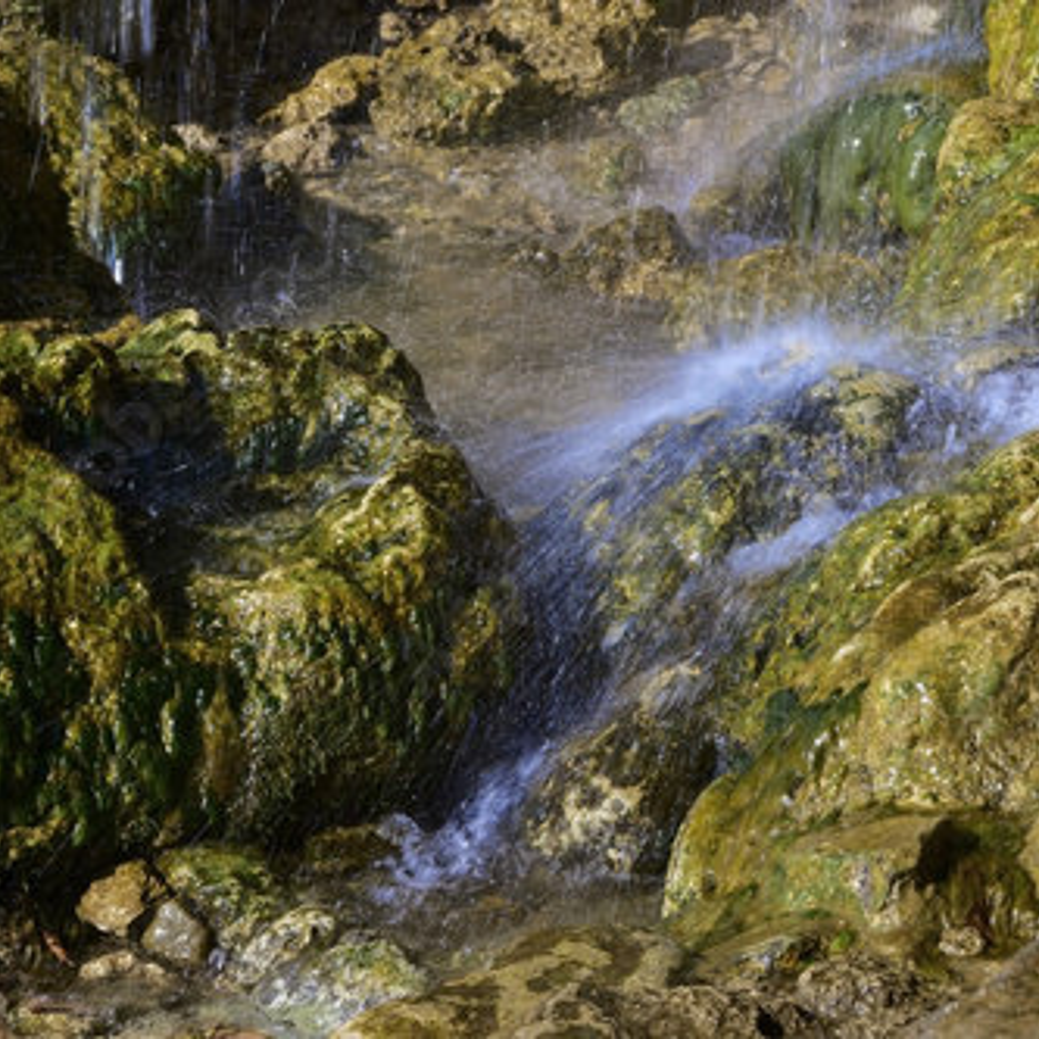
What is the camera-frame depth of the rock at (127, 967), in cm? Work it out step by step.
Edge pixels: (78, 973), (178, 976)
True size parallel to the image plane ≈ 35.4 cm
Size in pixels = √((178 − 78)² + (976 − 973)²) = 100 px
Focal length ≈ 1420 px
Depth = focal length × true size ÷ size in pixels = 1420 × 35.4 ÷ 100 = 502.7 cm
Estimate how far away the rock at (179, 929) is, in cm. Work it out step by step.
Edge pixels: (149, 920), (209, 953)
True size parallel to the image plane ≈ 24.6 cm
Size in pixels = √((209 − 149)² + (953 − 920)²) = 68 px
Depth = focal length × true size ÷ size in pixels = 1420 × 24.6 ÷ 68 = 513.7 cm
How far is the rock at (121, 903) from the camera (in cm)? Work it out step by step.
Edge pixels: (150, 865), (91, 928)
True size parallel to the image plane ≈ 31.6 cm
Size in pixels = √((150 − 91)² + (928 − 865)²) = 86 px
Depth = focal length × true size ÷ size in pixels = 1420 × 31.6 ÷ 86 = 521.8 cm
